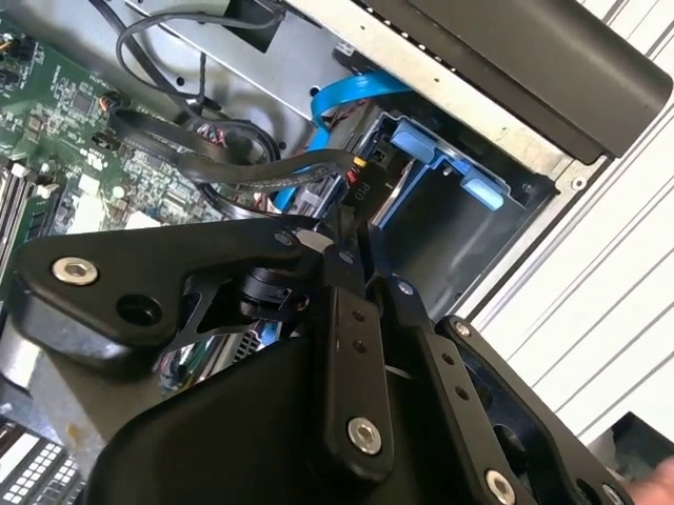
Question: Need depth of the point at <342, 317> from the camera. Measure in cm. Tell me briefly.
Answer: The camera is separated from the point at <342, 317> by 9.2 centimetres.

Question: Need depth of the point at <594, 222> from the camera. Measure in cm. Tell me briefly.
Answer: The camera is separated from the point at <594, 222> by 31.5 centimetres.

Question: Need depth of the point at <388, 40> from the camera. Measure in cm. Tell me briefly.
Answer: The camera is separated from the point at <388, 40> by 12.8 centimetres.

